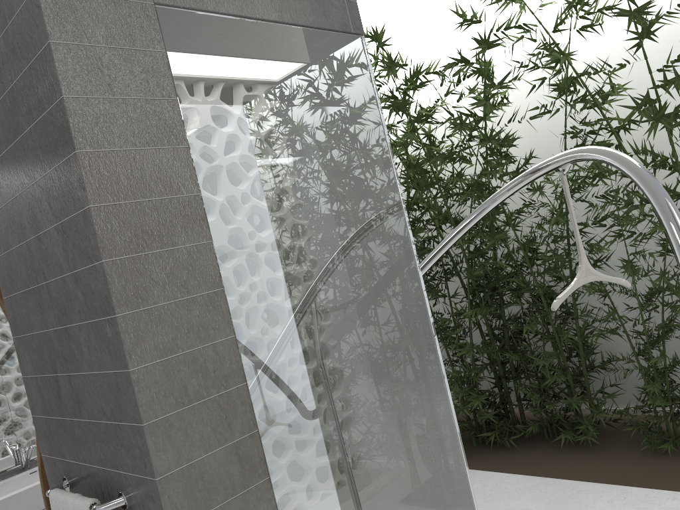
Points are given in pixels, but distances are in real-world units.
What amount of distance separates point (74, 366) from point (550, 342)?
431 cm

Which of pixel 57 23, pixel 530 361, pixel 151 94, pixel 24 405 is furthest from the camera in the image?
pixel 530 361

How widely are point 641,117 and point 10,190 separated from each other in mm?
3285

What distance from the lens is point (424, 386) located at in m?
2.15

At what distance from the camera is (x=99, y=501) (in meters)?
1.53

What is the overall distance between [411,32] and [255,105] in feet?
13.6

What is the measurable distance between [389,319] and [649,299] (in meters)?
2.65

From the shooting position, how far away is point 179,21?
1.66 m

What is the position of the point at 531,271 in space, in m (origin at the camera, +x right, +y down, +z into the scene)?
(1.43, 0.12, 4.40)

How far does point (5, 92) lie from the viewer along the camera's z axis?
1.63 metres

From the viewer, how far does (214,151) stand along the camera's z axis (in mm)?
1668

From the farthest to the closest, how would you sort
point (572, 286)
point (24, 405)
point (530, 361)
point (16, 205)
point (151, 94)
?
point (530, 361) > point (24, 405) > point (572, 286) > point (16, 205) > point (151, 94)

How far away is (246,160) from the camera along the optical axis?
174 centimetres

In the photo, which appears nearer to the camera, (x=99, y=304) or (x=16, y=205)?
(x=99, y=304)

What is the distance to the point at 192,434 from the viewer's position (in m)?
1.48

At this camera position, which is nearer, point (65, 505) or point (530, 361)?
point (65, 505)

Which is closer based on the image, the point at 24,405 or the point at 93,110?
the point at 93,110

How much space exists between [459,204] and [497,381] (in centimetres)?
162

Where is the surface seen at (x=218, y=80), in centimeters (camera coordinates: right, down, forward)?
(-35, -51, 172)

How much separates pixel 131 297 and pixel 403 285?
1.04 m

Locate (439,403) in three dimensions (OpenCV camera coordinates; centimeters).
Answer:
(37, 55, 220)

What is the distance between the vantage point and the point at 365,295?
6.59 ft

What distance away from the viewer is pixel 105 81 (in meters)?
1.47
